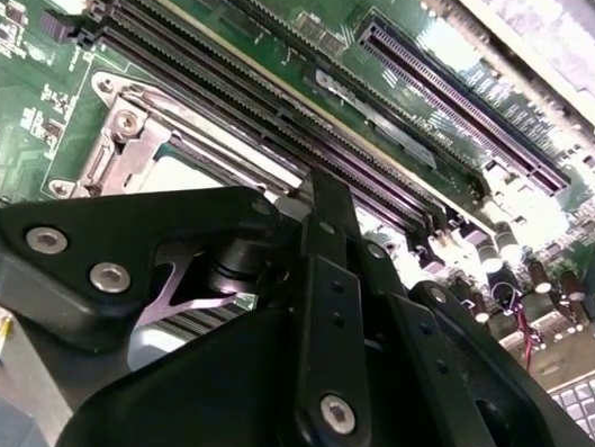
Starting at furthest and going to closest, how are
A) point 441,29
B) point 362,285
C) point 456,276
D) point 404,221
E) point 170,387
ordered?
point 456,276, point 404,221, point 441,29, point 362,285, point 170,387

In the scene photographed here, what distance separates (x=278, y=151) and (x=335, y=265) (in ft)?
0.234

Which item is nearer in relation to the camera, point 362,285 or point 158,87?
point 362,285

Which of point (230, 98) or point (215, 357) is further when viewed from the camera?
point (230, 98)

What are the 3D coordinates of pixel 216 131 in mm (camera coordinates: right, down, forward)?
(-29, -33, 158)

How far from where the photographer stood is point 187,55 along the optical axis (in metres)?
0.140

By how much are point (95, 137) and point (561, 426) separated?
16.7 centimetres

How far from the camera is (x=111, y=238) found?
0.269 feet

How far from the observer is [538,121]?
15.1 cm

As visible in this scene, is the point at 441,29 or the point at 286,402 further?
the point at 441,29

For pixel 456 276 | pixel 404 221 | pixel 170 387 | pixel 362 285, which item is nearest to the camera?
pixel 170 387

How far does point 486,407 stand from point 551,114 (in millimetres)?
64

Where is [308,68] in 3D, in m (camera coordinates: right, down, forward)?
(0.003, -0.045, 0.128)

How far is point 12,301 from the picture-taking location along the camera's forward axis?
0.072 meters

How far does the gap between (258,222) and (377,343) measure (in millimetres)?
40

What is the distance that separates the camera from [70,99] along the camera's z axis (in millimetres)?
157

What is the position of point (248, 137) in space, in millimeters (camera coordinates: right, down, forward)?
(-18, -31, 159)

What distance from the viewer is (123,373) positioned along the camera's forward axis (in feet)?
0.240

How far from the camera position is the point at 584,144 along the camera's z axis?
0.248 feet

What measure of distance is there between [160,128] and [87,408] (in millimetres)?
115

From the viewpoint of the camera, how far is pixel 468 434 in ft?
0.234

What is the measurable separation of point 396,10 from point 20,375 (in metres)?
0.129

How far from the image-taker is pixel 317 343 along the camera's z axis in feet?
0.248
